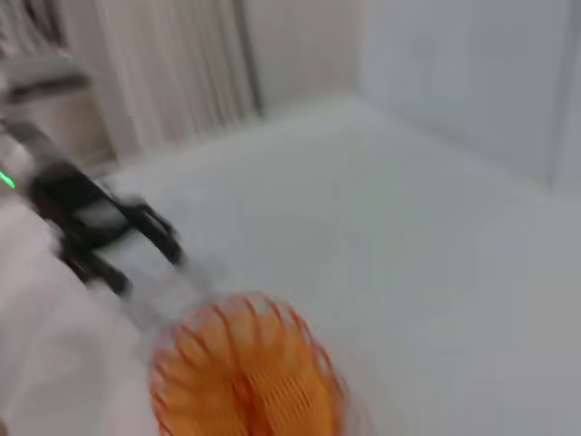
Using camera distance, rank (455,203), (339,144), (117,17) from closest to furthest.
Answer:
(455,203) → (339,144) → (117,17)

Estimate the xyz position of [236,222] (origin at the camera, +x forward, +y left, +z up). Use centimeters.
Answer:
(64.9, 7.1, -0.5)

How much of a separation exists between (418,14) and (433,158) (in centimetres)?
19.0

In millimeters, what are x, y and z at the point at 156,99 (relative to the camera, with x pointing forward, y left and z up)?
(1863, 471, 403)

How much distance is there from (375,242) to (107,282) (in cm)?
26.4

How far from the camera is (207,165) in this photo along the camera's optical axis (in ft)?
2.602

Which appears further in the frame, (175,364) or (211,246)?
(211,246)

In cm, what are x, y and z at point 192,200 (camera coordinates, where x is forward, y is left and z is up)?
(71.2, 13.4, 2.4)

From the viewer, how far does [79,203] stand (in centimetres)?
50.6

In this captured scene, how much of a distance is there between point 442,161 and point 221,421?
432 millimetres

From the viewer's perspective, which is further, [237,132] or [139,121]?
[139,121]

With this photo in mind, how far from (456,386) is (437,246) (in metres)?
0.171

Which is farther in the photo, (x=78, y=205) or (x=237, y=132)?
(x=237, y=132)

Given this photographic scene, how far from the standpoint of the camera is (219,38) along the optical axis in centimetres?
180.2

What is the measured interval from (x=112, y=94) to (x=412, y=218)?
164.2 centimetres

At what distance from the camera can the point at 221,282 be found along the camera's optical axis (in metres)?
0.556

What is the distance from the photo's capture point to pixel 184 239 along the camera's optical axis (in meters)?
0.637

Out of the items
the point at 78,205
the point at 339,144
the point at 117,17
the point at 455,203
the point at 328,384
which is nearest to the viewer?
the point at 328,384

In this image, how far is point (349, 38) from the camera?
118.0 centimetres

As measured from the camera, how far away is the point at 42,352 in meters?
0.517

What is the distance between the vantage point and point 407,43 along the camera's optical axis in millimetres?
762

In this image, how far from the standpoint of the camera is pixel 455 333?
447 millimetres

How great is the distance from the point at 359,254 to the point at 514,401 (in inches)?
8.30
